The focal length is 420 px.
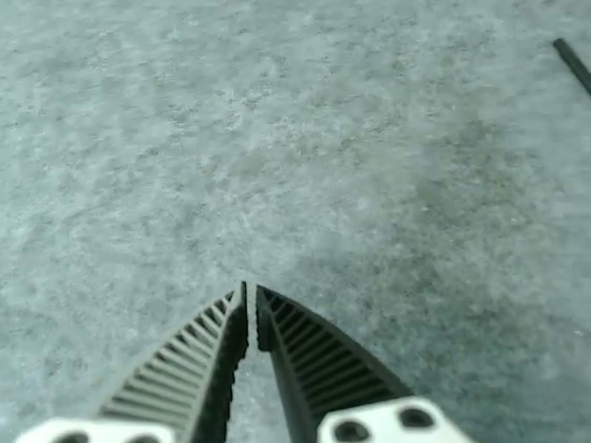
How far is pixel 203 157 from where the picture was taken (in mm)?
199

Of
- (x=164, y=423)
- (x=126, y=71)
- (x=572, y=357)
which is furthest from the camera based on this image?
(x=126, y=71)

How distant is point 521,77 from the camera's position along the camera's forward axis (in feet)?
0.627

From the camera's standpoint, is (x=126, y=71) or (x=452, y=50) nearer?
(x=452, y=50)

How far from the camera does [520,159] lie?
0.580 ft

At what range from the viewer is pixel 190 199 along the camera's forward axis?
0.630 feet

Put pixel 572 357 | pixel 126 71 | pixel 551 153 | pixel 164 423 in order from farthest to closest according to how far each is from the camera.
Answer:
1. pixel 126 71
2. pixel 551 153
3. pixel 572 357
4. pixel 164 423

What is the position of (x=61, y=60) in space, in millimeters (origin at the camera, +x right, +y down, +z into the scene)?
(-131, -90, 236)

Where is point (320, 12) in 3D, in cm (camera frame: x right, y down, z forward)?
(1.3, -10.9, 22.1)

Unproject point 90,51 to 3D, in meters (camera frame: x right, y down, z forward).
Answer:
(-0.114, -0.094, 0.235)

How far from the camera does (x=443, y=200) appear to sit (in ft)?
0.575

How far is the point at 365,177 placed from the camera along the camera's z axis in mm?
184

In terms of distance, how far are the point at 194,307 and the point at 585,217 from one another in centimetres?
15.9

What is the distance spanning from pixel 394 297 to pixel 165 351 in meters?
0.098

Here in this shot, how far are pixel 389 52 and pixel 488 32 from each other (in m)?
0.047

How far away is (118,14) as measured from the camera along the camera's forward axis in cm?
24.2

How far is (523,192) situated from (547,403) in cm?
7.9

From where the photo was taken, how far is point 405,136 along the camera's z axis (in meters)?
0.188

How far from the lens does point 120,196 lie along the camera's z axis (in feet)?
0.650

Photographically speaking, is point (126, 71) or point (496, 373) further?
point (126, 71)

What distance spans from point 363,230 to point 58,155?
0.156m

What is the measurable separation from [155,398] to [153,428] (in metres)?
0.010

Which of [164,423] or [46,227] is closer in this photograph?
[164,423]
